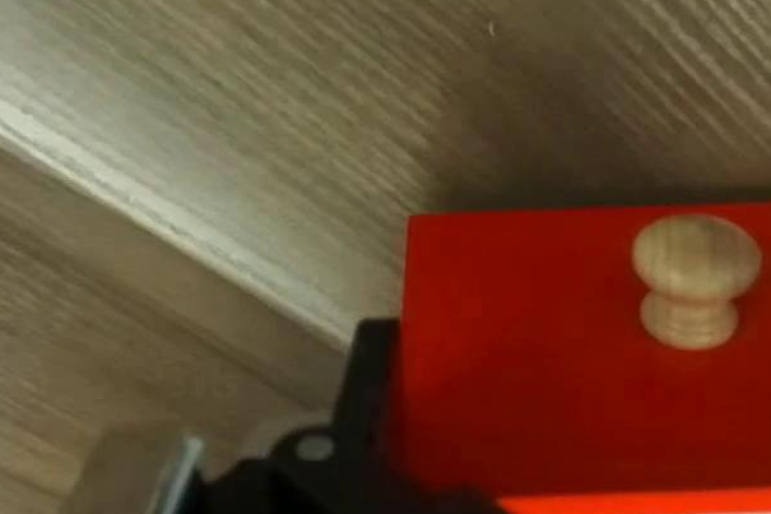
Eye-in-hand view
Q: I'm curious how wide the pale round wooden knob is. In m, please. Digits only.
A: 0.020
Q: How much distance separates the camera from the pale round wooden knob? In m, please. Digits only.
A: 0.180
